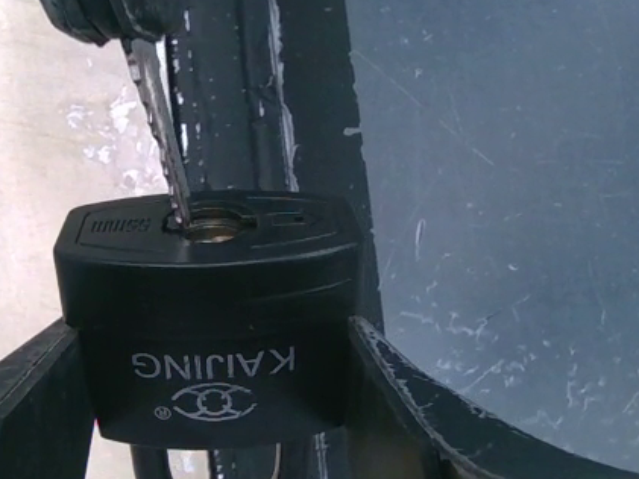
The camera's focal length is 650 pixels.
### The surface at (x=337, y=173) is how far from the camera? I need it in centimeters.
39.1 cm, roughly.

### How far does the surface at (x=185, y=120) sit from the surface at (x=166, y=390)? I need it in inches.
My estimate is 10.2 in.

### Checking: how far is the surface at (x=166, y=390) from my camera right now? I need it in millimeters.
Maybe 122 mm.

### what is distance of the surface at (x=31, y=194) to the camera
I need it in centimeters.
Estimated at 32.2 cm.

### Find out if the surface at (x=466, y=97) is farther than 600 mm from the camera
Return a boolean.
False

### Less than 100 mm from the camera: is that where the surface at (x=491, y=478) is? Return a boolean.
True

